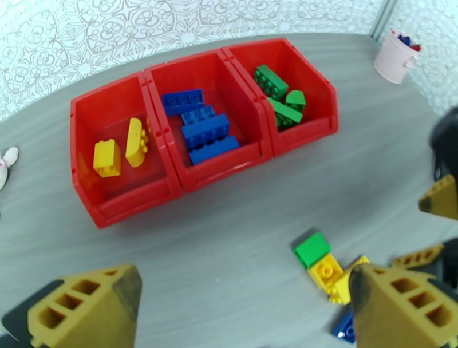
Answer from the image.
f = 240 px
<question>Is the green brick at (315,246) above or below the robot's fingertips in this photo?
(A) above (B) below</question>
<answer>A</answer>
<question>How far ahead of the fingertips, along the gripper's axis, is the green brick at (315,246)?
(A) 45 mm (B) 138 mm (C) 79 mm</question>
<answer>B</answer>
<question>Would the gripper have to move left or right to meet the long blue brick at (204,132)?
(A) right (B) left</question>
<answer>B</answer>
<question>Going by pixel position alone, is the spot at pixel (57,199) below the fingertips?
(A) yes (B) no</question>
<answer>B</answer>
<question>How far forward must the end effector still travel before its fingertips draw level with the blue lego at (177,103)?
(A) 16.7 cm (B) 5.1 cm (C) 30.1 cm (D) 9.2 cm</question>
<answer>C</answer>
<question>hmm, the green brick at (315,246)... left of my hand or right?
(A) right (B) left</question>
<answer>A</answer>
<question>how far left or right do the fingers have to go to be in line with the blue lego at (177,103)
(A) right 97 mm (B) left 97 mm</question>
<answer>B</answer>
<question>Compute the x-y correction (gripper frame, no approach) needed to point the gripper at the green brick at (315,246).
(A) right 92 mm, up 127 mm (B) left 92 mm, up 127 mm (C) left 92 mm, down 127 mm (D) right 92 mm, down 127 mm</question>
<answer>D</answer>
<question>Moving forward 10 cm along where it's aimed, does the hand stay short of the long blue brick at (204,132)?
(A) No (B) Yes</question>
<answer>B</answer>
